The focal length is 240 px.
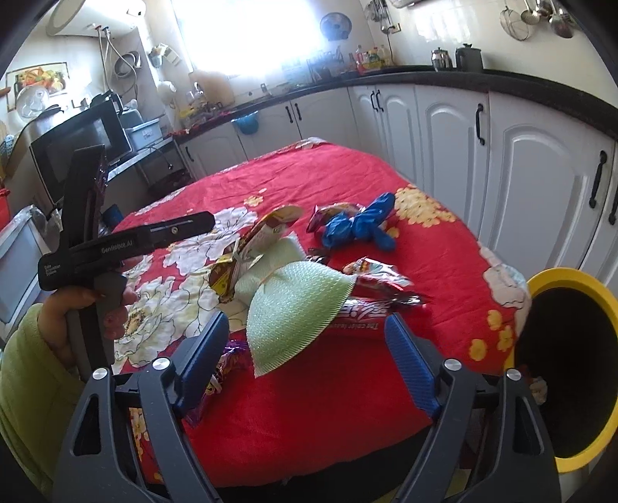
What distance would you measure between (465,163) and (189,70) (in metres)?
2.22

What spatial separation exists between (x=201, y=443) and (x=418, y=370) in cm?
17.4

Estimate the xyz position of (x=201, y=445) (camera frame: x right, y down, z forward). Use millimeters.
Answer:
(-84, 152, 128)

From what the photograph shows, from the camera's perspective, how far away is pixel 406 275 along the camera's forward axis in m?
0.21

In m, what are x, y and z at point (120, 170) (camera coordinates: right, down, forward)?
(-0.840, -0.374, 0.773)

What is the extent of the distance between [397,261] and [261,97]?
7.014ft

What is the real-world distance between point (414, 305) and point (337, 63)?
7.339 feet

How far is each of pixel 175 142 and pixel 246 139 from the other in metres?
0.52

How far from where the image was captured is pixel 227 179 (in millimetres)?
584

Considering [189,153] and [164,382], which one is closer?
[164,382]

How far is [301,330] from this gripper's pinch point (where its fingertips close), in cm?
1.8

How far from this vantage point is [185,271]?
30.9 centimetres

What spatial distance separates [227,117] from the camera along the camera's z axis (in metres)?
1.36

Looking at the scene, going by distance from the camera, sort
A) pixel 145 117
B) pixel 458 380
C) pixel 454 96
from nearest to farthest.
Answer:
pixel 458 380
pixel 454 96
pixel 145 117

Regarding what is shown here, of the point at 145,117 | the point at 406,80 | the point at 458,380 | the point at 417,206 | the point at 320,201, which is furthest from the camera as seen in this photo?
the point at 145,117

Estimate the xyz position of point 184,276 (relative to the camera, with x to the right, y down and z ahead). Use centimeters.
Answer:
(-17.1, 3.1, 30.0)

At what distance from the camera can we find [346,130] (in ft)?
5.08

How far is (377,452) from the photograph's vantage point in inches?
4.71

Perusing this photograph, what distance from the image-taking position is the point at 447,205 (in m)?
0.86

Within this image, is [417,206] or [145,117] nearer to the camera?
[417,206]

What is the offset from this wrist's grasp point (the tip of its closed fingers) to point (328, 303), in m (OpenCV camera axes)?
(0.012, -0.006, 0.015)

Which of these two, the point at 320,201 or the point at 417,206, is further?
the point at 320,201

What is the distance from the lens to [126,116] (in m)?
1.02

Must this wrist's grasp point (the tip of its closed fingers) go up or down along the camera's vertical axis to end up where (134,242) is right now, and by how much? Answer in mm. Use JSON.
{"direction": "up", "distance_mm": 44}

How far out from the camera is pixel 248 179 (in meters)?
0.54

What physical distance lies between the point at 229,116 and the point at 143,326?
1.56 metres

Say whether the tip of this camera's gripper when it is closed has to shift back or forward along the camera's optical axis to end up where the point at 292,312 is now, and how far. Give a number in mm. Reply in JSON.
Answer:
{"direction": "forward", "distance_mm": 21}
